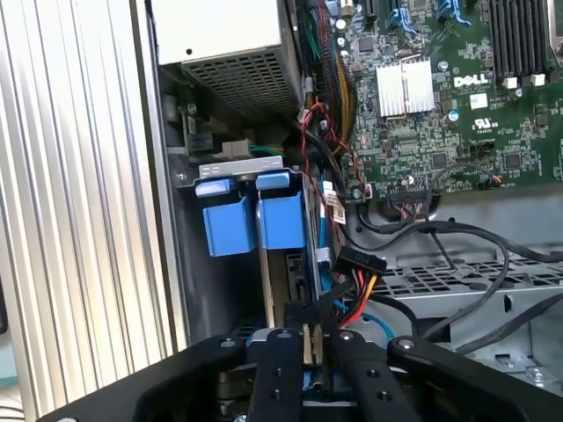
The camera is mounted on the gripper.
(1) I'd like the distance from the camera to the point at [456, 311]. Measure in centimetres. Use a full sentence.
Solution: Measured from the camera, the point at [456, 311] is 22.6 centimetres away.
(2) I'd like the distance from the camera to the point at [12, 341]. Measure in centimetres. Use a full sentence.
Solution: Measured from the camera, the point at [12, 341] is 39.6 centimetres away.
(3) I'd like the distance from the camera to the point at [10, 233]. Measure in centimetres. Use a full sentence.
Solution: Measured from the camera, the point at [10, 233] is 38.8 centimetres away.
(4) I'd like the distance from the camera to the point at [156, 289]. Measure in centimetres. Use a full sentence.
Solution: Measured from the camera, the point at [156, 289] is 36.7 centimetres away.
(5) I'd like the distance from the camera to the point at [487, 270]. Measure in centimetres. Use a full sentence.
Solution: Measured from the camera, the point at [487, 270] is 27.4 centimetres away.
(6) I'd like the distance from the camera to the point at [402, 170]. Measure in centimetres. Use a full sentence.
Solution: Measured from the camera, the point at [402, 170] is 30.2 centimetres away.
